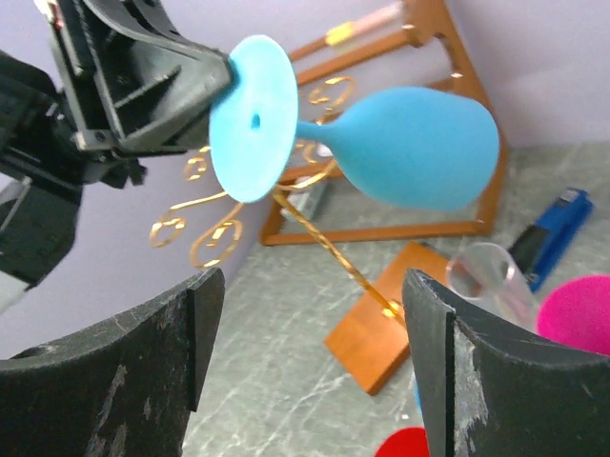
Based on this photo, what's the distance between point x=147, y=40 and point x=64, y=394? Report lengths in m. About 0.211m apart.
How far is point x=495, y=333 located from point x=417, y=249? Report lengths in m. They're about 0.557m apart.
What distance separates point x=492, y=406 from point x=354, y=437? Report lengths in m. My estimate is 0.523m.
What distance is point x=492, y=406 from the camera at? Report lengths in m. 0.068m from the camera.
depth of point x=354, y=437
Report lengths in m. It's 0.531m away.
